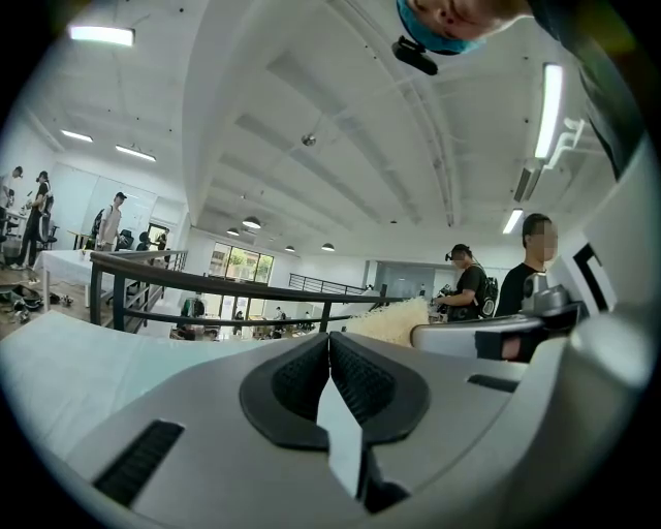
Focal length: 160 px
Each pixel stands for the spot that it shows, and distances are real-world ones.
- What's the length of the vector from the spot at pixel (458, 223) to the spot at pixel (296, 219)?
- Around 573 cm, point to point.
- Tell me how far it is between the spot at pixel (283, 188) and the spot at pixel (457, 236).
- Approximately 570 cm.
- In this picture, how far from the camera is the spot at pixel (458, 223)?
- Close to 400 cm.
